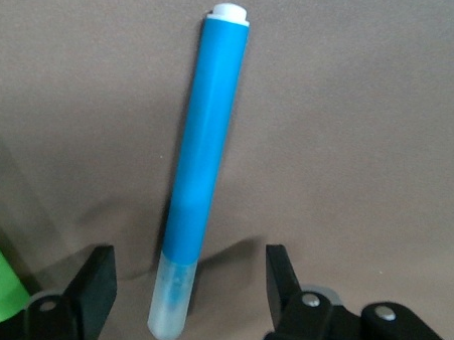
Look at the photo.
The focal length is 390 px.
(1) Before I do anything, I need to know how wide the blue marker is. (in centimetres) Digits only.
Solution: 1.5
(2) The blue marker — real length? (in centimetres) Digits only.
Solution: 13.2
